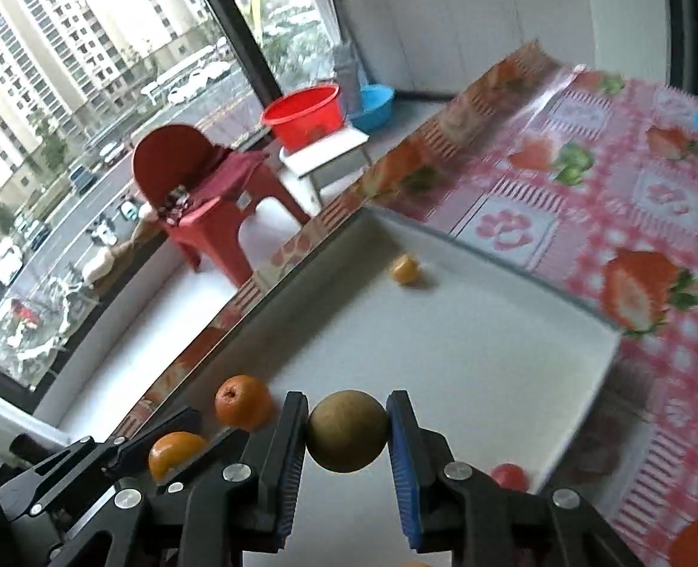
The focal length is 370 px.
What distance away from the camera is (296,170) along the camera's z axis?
123.2 centimetres

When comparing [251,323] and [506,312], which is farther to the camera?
[251,323]

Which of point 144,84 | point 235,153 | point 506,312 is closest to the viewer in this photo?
point 506,312

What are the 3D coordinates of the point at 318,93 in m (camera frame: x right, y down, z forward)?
(-0.128, -0.838, 1.452)

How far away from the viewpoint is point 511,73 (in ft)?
1.354

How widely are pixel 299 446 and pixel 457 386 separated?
5.44 inches

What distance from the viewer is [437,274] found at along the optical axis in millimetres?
263

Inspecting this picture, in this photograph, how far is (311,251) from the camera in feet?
0.892

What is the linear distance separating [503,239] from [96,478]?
31.3 cm

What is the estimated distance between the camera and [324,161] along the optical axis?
1215mm

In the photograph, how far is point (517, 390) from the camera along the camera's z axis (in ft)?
0.629

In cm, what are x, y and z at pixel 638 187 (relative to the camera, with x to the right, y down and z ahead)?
(27.0, -9.6, 25.4)

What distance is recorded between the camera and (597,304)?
209mm

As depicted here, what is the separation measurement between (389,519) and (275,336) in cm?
15.6

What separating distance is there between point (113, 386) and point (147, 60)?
1558mm

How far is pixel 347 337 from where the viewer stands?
0.255m

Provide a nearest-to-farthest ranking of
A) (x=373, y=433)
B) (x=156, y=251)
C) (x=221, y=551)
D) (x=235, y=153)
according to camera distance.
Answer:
(x=221, y=551), (x=373, y=433), (x=235, y=153), (x=156, y=251)

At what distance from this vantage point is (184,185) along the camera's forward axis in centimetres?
116.8

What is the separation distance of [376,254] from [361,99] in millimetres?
1504

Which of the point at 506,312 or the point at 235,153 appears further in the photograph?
the point at 235,153

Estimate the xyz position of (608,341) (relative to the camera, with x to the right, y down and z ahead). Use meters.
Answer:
(0.148, 0.030, 0.168)

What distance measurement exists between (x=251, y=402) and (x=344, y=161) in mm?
1170

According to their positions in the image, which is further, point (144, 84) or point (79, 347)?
point (144, 84)
